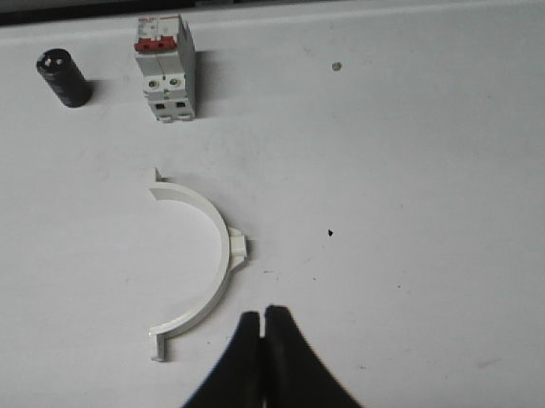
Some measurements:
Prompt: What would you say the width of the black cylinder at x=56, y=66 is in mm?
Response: 28 mm.

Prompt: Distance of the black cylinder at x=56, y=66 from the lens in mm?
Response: 400 mm.

